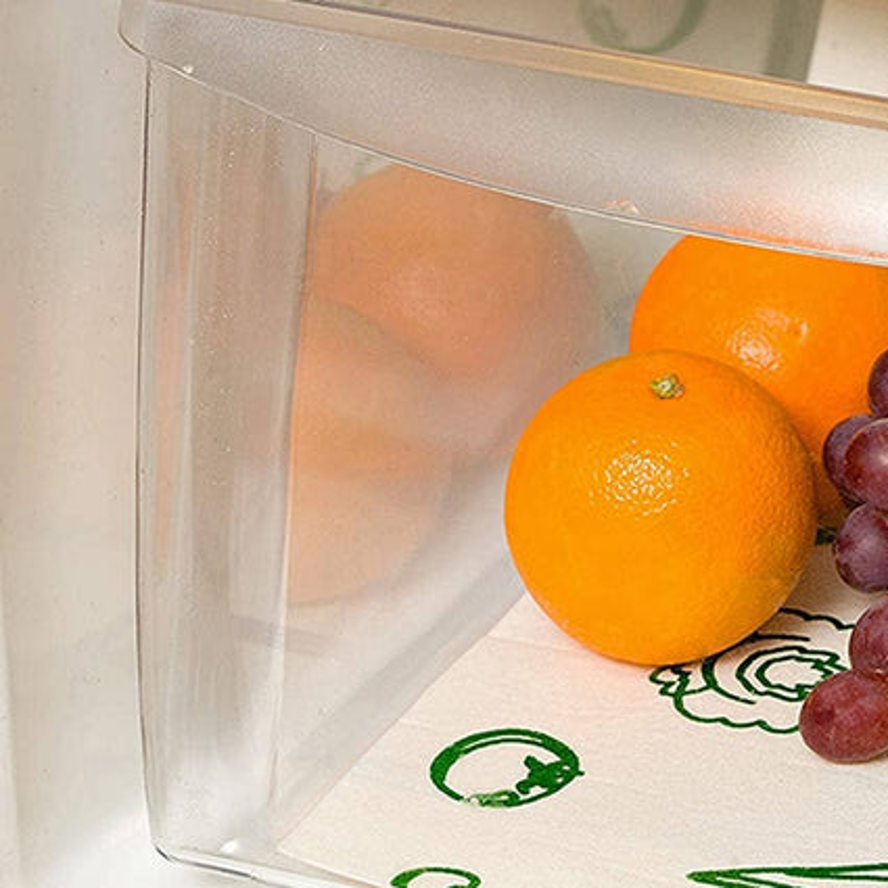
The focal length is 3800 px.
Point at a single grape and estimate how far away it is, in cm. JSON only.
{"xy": [857, 715], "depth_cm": 92.0}
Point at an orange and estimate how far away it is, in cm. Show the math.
Pixel: (661, 508)
Edge pixels: (590, 646), (732, 370)
Size in pixels = √((732 − 590)² + (646 − 370)²) = 310 px
True size ≈ 7.6 cm
Depth = focal length × true size ÷ size in pixels = 3800 × 7.6 ÷ 310 = 93.2 cm
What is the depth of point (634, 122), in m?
0.79
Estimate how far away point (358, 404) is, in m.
0.91
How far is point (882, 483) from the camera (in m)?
0.95
